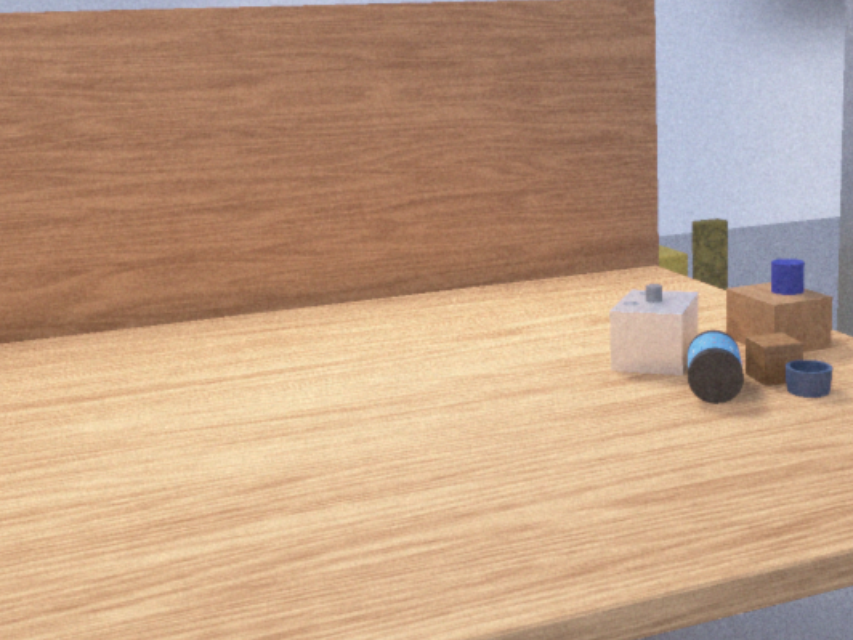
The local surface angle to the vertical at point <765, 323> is 0°.
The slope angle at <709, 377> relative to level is 90°.
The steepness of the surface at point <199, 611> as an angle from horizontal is 0°.
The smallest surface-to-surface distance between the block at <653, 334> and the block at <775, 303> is 5.8 cm.
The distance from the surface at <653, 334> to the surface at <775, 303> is 15.8 cm.
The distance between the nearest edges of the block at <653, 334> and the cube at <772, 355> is 6.7 cm.
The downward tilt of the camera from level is 14°.
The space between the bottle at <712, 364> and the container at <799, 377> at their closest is 4.5 cm.
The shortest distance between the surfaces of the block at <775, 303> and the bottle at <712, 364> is 7.2 cm.
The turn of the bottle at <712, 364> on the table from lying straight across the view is 74°.
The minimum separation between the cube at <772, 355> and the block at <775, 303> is 4.8 cm.
